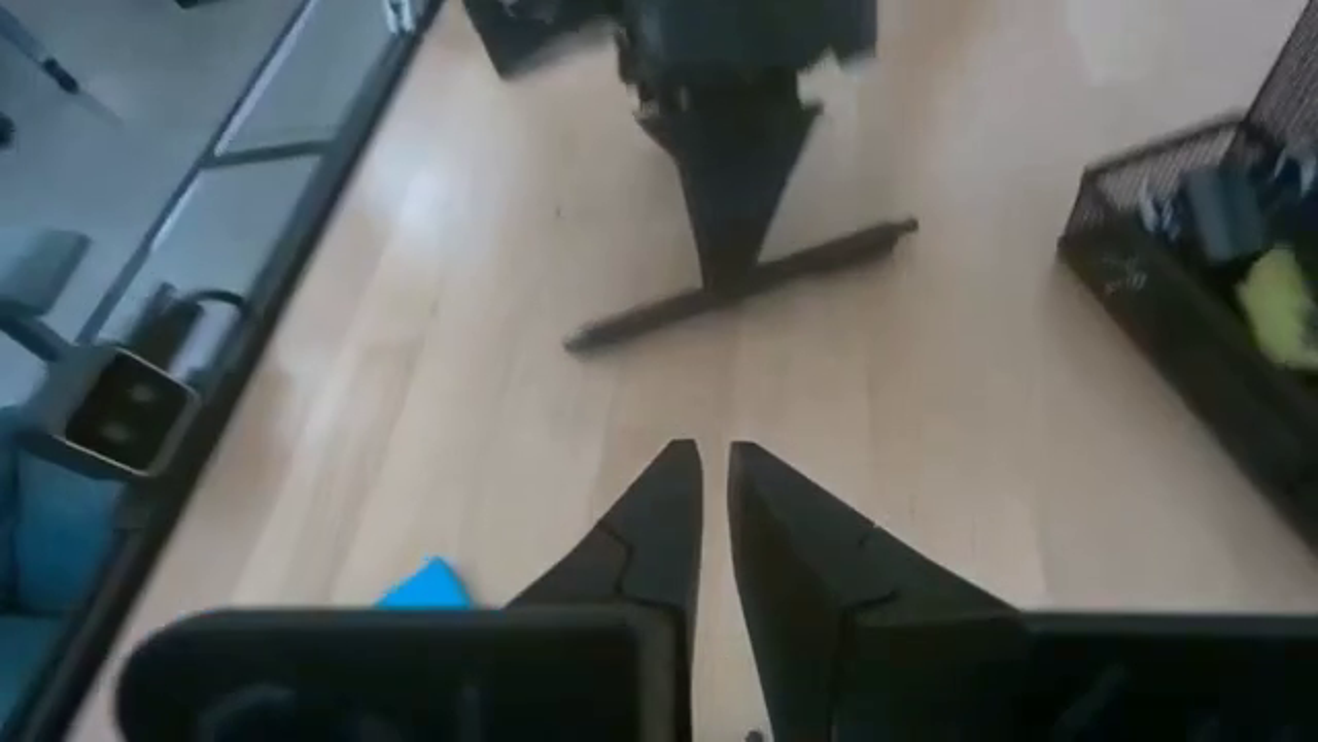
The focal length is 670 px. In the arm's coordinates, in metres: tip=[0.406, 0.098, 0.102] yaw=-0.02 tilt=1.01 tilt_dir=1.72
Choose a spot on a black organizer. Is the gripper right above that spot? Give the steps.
Black organizer: pixel (1205, 258)
Going straight down, the gripper lands at: (790, 643)
Error right in the image ≈ 0.136 m
Error up in the image ≈ 0.094 m
Image right, in the arm's axes = (cos(yaw), sin(yaw)) = (cos(-0.02), sin(-0.02)) = (1.000, -0.020)
Image up, in the arm's axes = (-sin(yaw), cos(yaw)) = (0.020, 1.000)
Move = error right * image right + error up * image up = 0.136 * (1.000, -0.020) + 0.094 * (0.020, 1.000) = (0.138, 0.091) m
New position = tip + move = (0.406, 0.098) + (0.138, 0.091) = (0.544, 0.189) m
Length of the move = sqrt(0.138^2 + 0.091^2) = 0.165 m
Lined up (within 0.02 m)? 0.165 >= 0.02, so no
